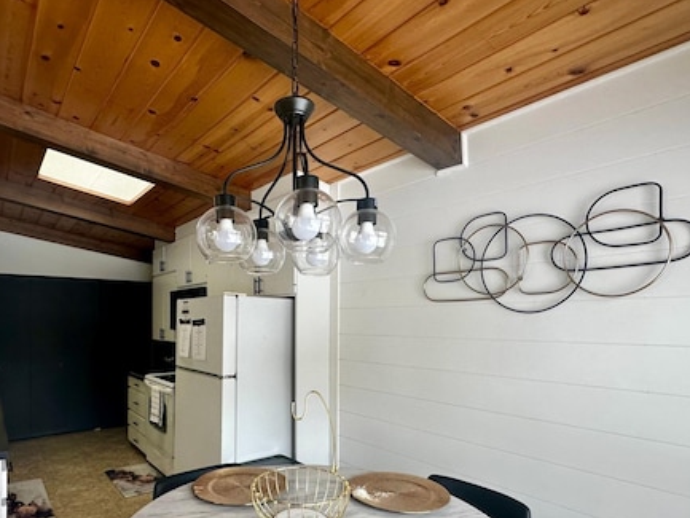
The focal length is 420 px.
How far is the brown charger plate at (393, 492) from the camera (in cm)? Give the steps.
Opposite edges: (348, 486), (450, 500)
Real size ≈ 36.5 cm
Size in pixels = sqrt((450 - 348)^2 + (500 - 486)^2) = 103 px
Distance = focal length * real size / size in pixels = 420 * 36.5 / 103 = 148.8 cm
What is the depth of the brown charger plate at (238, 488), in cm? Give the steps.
Opposite edges: (192, 492), (273, 468)
Real size ≈ 31.2 cm
Size in pixels = sqrt((273 - 192)^2 + (492 - 468)^2) = 84 px
Distance = focal length * real size / size in pixels = 420 * 31.2 / 84 = 156.0 cm
